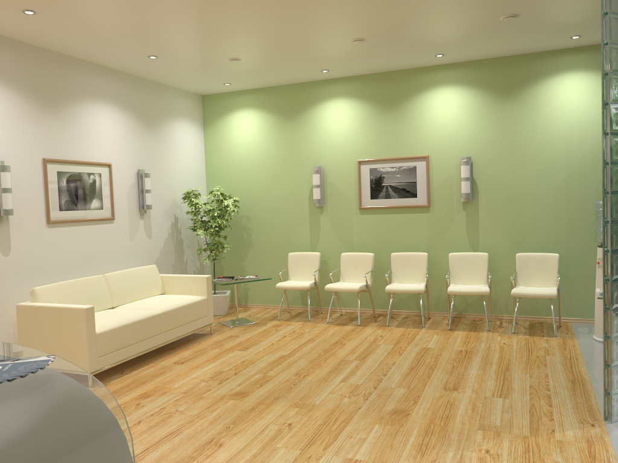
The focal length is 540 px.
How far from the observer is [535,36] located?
593 cm

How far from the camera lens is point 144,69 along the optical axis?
6698 mm

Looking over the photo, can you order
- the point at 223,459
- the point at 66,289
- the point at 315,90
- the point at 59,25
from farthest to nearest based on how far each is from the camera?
the point at 315,90 > the point at 66,289 > the point at 59,25 > the point at 223,459

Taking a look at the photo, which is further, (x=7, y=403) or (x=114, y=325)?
(x=114, y=325)

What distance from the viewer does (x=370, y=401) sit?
14.0 feet

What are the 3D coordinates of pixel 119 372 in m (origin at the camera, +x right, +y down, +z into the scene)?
(-1.86, 1.39, 5.27)

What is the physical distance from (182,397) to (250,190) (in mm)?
4221

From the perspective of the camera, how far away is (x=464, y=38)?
5.90m

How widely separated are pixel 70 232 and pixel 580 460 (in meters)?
5.29

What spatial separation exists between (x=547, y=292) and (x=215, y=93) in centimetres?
552

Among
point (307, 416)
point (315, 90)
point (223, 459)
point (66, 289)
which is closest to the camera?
point (223, 459)

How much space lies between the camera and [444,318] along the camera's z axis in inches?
279

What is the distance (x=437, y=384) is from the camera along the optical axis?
4.62 metres

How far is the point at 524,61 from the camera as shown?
6652 mm

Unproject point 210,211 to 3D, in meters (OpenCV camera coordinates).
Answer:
(-1.47, -0.30, 7.98)

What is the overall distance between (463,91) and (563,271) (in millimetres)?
2603

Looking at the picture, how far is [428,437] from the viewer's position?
361 centimetres

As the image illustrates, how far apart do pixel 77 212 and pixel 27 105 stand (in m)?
1.26

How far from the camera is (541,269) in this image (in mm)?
6506

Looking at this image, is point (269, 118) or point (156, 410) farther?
point (269, 118)

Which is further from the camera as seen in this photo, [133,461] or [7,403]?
[7,403]

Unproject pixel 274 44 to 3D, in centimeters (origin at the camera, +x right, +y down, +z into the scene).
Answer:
(-38, -205, 586)

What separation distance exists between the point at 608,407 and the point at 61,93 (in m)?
5.95
